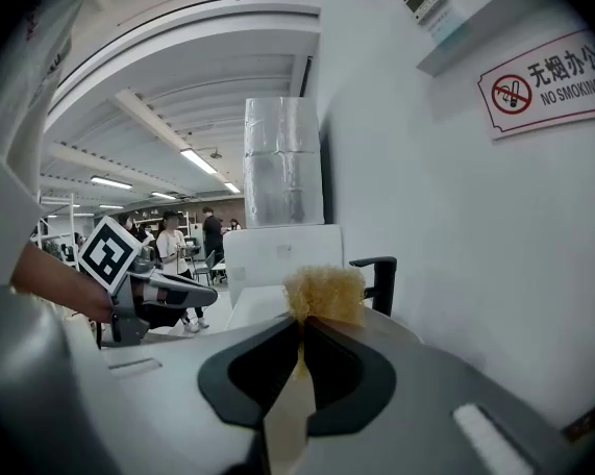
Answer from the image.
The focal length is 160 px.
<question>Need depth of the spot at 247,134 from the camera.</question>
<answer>65.6 cm</answer>
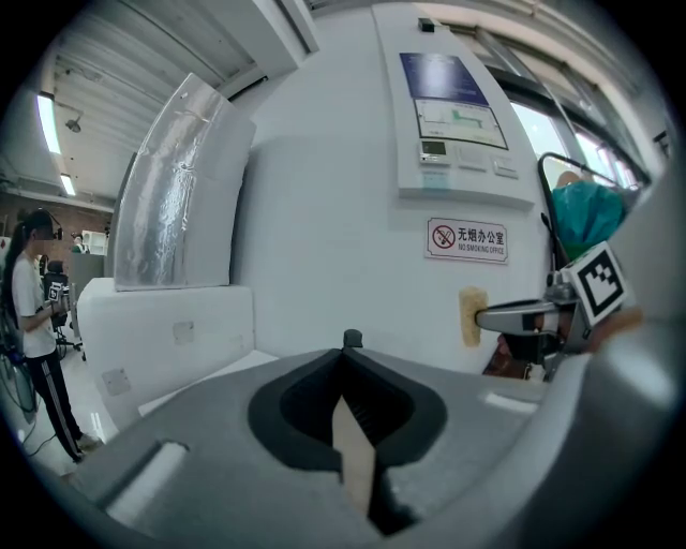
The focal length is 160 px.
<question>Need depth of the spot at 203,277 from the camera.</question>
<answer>40.6 cm</answer>
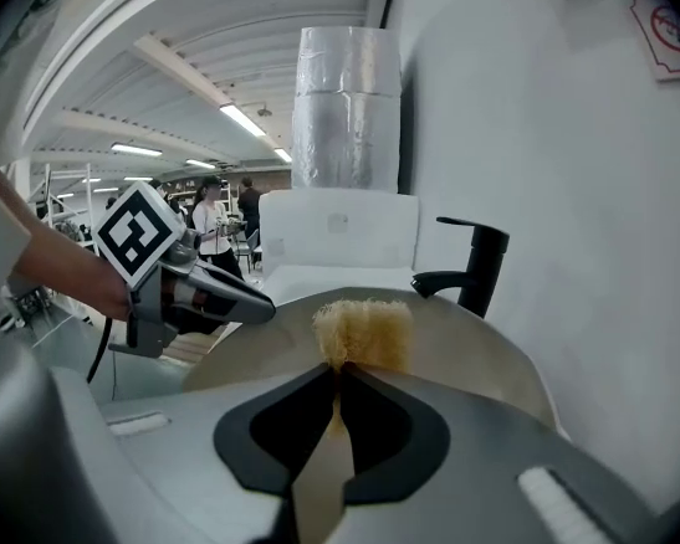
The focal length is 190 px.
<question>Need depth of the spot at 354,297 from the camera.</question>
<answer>24.0 cm</answer>
